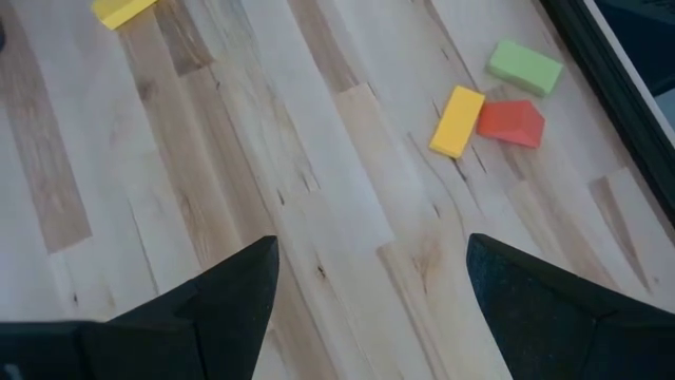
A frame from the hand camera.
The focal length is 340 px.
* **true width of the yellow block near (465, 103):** 1 inch
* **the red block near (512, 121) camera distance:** 12 inches
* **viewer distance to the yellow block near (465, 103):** 12 inches
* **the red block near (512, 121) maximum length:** 2 inches
